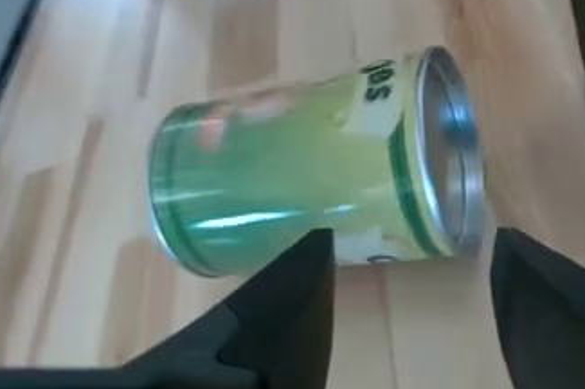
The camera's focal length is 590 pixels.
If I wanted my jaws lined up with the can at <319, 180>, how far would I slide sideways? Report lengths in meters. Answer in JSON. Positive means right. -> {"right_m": -0.023}
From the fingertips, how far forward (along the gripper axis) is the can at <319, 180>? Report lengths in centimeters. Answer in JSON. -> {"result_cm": 6.4}
